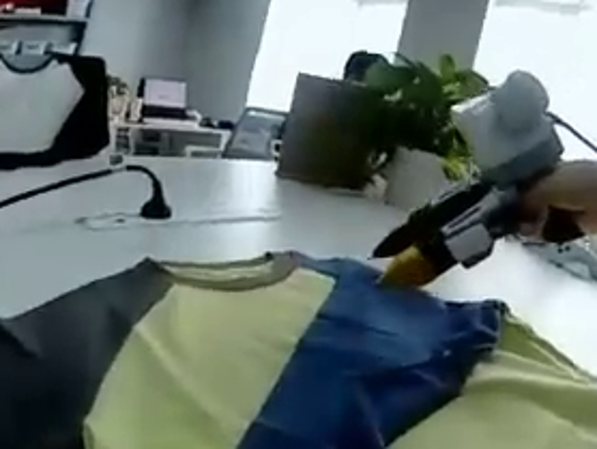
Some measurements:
[INFO] point-to-point distance point (114, 119)–the blue sleeve at (329, 426): 301cm
[INFO] distance camera to point (587, 241): 83cm
[INFO] nearer of the blue sleeve at (329, 426) and point (510, 331): the blue sleeve at (329, 426)
[INFO] distance from camera to point (497, 349): 29cm
[INFO] distance camera to point (374, 31): 324cm
